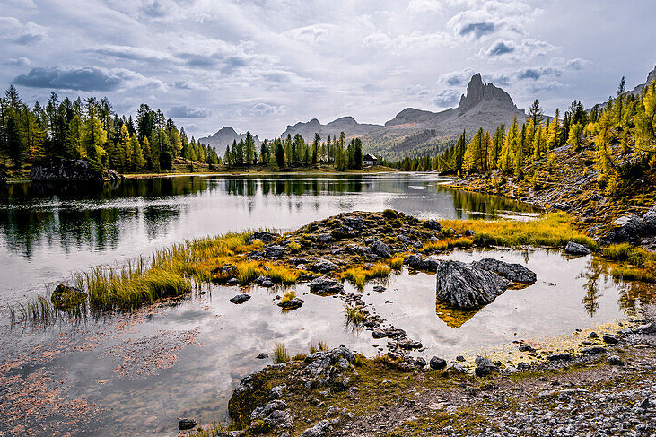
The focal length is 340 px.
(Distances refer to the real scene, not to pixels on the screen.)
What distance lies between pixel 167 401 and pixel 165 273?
47.6 feet

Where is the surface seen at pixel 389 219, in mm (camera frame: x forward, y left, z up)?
(41029, -8114, -78)

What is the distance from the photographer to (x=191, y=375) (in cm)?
1489

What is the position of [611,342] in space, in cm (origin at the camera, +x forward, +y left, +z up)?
(1371, -1291, -560)

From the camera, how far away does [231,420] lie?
39.4 feet

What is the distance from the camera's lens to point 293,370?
14132 millimetres

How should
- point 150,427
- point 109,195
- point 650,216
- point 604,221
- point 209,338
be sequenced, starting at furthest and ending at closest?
point 109,195, point 604,221, point 650,216, point 209,338, point 150,427

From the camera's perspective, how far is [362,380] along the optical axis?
43.2 ft

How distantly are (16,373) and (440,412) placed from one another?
670 inches

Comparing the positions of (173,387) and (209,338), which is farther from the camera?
(209,338)

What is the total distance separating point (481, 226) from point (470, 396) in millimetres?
33844

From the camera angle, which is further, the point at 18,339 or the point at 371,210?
the point at 371,210

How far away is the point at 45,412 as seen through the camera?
43.7 feet

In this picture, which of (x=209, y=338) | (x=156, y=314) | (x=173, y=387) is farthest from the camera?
(x=156, y=314)

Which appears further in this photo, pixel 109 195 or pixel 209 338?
pixel 109 195

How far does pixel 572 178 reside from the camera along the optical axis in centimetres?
6755

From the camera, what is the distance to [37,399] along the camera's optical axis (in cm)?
1410

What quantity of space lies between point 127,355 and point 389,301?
1364 cm

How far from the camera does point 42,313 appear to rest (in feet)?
72.5

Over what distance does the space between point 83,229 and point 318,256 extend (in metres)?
32.9

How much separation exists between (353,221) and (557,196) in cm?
4818

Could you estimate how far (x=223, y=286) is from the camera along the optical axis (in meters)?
26.0

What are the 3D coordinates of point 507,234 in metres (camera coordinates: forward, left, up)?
(36.02, -20.70, -1.81)
